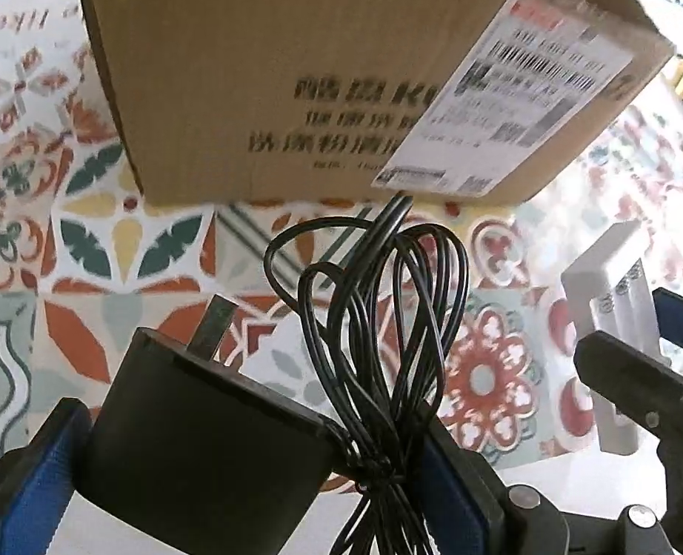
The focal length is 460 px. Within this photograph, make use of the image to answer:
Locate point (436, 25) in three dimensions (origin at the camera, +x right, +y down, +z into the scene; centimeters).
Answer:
(3.6, -8.3, 13.4)

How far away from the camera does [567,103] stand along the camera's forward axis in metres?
0.180

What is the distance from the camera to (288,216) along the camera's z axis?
0.239 meters

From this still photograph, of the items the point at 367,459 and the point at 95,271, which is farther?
the point at 95,271

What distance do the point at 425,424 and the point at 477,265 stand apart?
0.555 feet

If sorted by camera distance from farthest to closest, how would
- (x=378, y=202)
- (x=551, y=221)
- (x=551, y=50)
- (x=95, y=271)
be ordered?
(x=551, y=221) > (x=378, y=202) > (x=95, y=271) > (x=551, y=50)

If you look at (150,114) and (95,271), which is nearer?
(150,114)

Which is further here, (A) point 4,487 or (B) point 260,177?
(B) point 260,177

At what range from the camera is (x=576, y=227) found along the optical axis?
29.2 cm

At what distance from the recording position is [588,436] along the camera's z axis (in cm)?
23.9

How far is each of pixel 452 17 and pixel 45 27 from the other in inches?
11.97

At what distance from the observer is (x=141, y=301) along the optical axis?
0.204 m

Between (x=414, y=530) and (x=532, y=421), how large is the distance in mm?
162

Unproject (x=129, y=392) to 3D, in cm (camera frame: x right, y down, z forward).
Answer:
(-4.4, 2.5, 8.7)

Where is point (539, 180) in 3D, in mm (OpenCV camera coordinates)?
(120, -56, 250)

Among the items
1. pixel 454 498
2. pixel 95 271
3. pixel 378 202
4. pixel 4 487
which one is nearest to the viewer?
pixel 4 487

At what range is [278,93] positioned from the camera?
158mm

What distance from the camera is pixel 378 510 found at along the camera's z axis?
0.101 meters

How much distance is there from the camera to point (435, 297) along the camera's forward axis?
0.114 meters

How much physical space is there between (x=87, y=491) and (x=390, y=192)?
0.668ft

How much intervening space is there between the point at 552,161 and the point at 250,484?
22.5cm

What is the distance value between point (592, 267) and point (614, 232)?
3.0 cm

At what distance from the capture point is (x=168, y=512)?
85 mm
